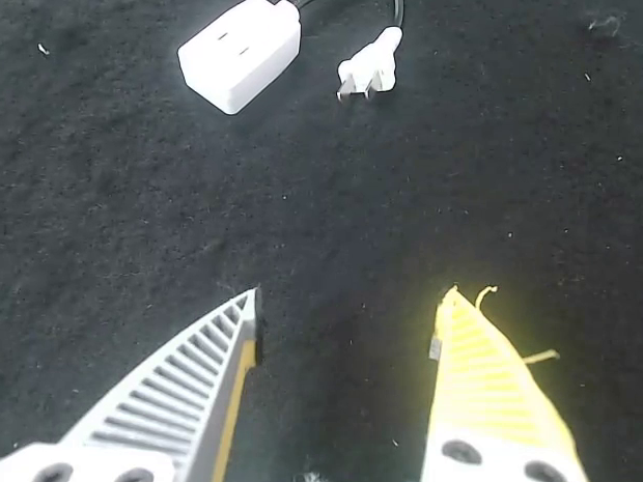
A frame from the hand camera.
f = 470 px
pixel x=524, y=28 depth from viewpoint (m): 0.243
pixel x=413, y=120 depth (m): 0.213
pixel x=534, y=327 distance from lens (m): 0.181
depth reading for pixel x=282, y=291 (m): 0.176
